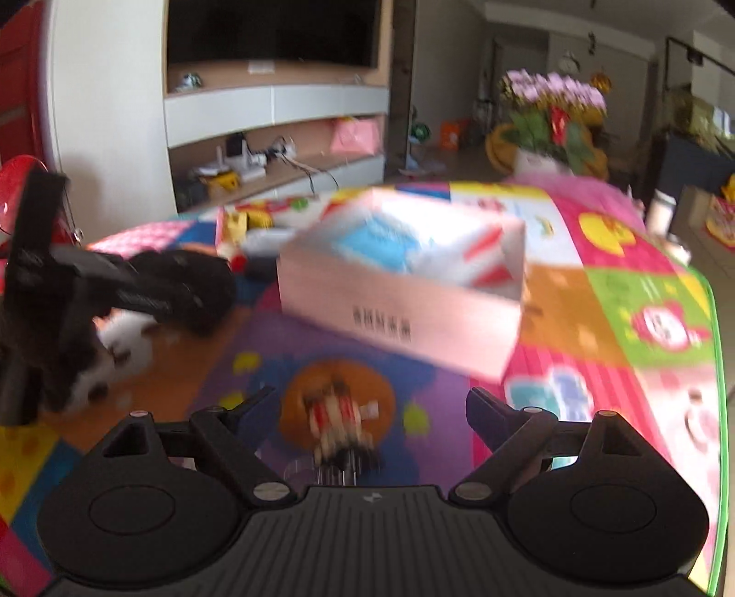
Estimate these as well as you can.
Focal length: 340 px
**Depth to point 222,372, please.**
9.7 inches

**Between point 338,390 and point 433,161, which is at greater depth?**
point 433,161

**Not the pixel distance, the real one: how far is point 148,208 from point 548,430?**
53.5 inches

**Is point 548,430 or is point 328,345 the farther one from the camera?**
point 328,345

**From the camera, how far is point 613,418?**
3.0 inches

**Estimate, in the real 3D scene, the distance from point 433,161 to point 613,418.**
134.2 inches

